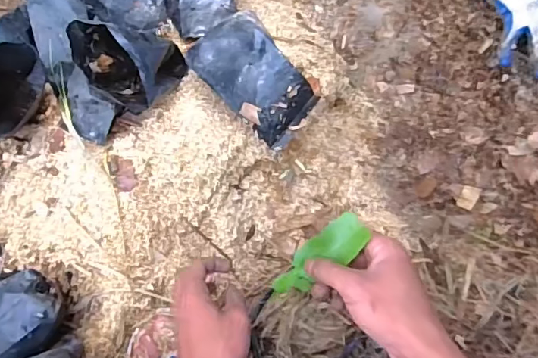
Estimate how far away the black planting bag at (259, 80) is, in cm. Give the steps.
Endpoints: (209, 29), (300, 123)
True size ≈ 16.8 cm
Size in pixels = √((300 − 209)² + (123 − 29)²) = 131 px
Focal length ≈ 490 px
Depth = focal length × true size / size in pixels = 490 × 16.8 / 131 = 62.8 cm
